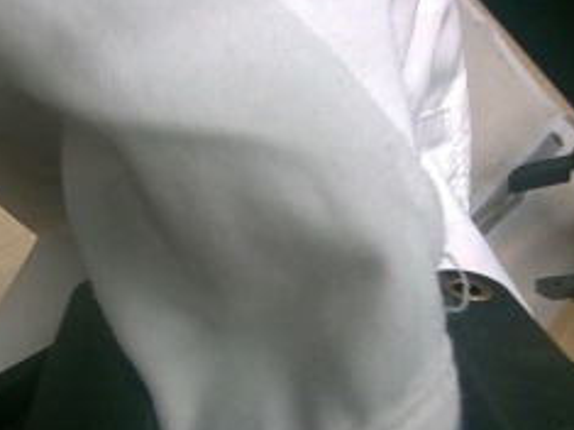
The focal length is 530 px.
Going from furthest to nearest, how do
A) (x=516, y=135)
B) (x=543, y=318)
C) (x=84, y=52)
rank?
1. (x=516, y=135)
2. (x=543, y=318)
3. (x=84, y=52)

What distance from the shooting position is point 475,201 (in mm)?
415

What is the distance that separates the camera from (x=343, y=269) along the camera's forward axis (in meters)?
0.062

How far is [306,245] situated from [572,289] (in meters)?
0.352

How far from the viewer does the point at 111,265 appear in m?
0.068

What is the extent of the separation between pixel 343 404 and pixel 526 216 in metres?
0.410

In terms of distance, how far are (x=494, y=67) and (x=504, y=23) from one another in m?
0.094

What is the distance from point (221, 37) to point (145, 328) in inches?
1.45

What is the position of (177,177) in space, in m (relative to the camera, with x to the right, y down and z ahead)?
(-0.013, -0.004, 0.061)

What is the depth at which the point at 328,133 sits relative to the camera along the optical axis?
0.062 metres

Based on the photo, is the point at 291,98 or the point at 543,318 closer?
the point at 291,98

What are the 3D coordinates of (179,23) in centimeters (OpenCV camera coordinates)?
(-1.2, -2.2, 6.0)

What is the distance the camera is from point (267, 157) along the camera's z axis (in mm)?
60

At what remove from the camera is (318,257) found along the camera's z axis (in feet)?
0.203

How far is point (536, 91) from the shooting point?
52.8 cm

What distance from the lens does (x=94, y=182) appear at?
6.5 cm

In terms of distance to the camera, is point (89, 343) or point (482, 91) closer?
point (89, 343)

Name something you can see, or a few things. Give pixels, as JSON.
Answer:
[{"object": "cloth", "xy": [257, 238]}]
